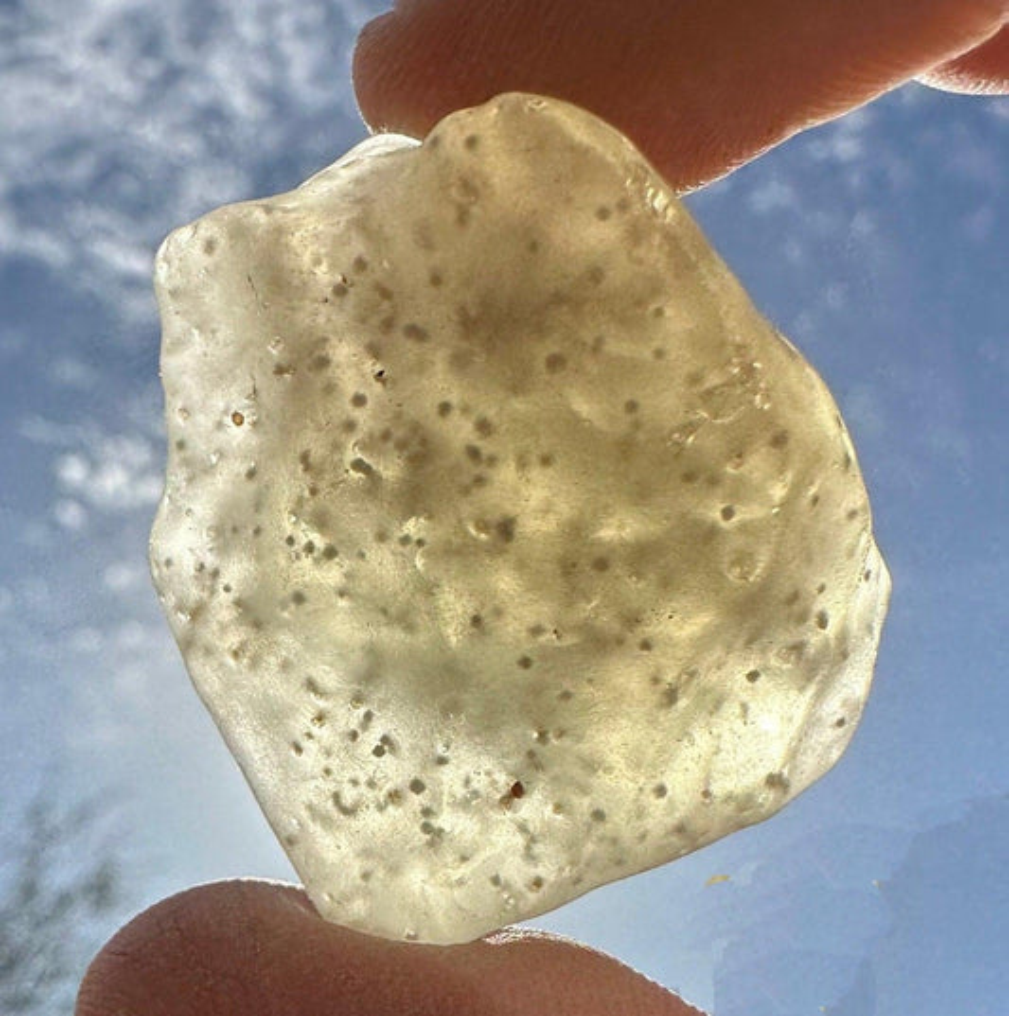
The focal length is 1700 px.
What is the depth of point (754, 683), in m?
0.073
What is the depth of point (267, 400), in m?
0.074
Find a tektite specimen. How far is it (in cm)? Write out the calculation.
Position in the image: (498, 521)
Edges: (379, 140), (612, 878)
Size in the image = √((612 - 379)² + (878 - 140)²) = 774 px
Real size ≈ 3.3 cm
Depth = focal length · real size / size in the image = 1700 · 3.3 / 774 = 7.2 cm
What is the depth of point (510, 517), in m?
0.071
